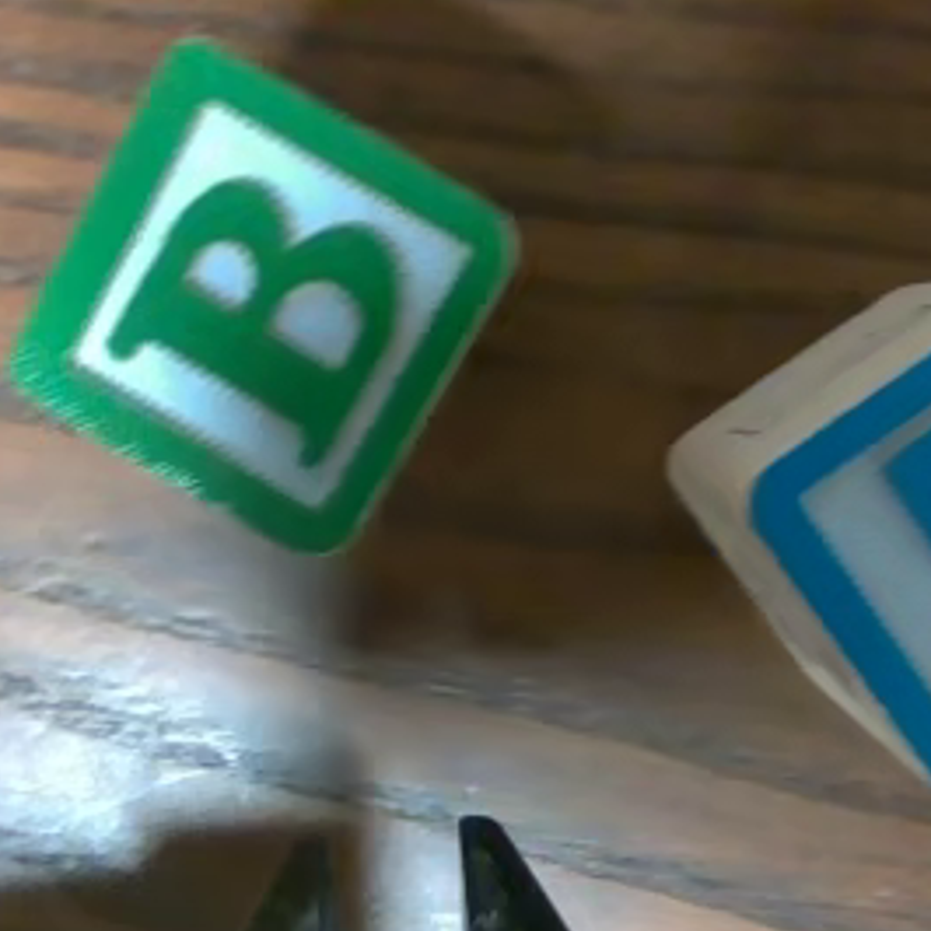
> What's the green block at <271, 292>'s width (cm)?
3.0 cm
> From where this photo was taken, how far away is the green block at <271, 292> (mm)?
86 mm
